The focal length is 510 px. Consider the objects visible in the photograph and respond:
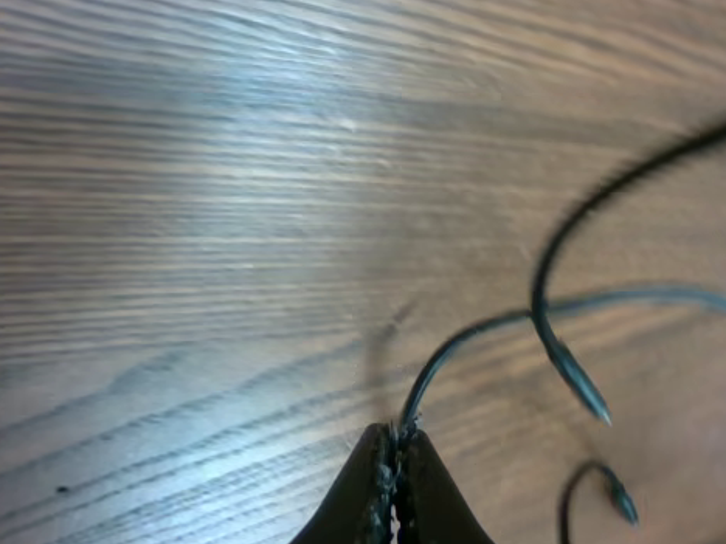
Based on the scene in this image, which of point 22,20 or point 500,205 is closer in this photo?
point 22,20

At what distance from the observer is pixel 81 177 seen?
0.520 feet

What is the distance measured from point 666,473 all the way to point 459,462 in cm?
16.2

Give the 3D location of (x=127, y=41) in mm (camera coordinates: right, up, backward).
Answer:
(-70, 69, -155)

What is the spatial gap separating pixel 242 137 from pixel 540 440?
0.667 feet

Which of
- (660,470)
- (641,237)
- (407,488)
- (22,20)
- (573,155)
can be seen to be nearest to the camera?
(407,488)

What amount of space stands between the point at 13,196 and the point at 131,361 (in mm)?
61

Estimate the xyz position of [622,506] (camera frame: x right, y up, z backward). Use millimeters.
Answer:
(156, -141, -289)

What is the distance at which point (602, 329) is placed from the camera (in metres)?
0.252

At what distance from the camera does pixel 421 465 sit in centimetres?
7.4

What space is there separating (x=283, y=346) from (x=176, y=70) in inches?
3.94

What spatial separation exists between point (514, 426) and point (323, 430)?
99 mm

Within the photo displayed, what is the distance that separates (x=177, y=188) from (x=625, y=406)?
255 millimetres

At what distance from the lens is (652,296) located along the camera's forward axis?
0.261 metres

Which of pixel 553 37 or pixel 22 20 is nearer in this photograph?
pixel 22 20

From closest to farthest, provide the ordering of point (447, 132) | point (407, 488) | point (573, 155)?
point (407, 488) < point (447, 132) < point (573, 155)

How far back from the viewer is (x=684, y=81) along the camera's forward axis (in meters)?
0.239

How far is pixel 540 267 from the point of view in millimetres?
230

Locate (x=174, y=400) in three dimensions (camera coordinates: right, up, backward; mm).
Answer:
(-66, -45, -182)

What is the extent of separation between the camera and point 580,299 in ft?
0.796

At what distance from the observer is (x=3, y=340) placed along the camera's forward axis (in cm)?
16.0

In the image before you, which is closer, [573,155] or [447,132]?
[447,132]

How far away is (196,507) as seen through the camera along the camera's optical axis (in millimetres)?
194
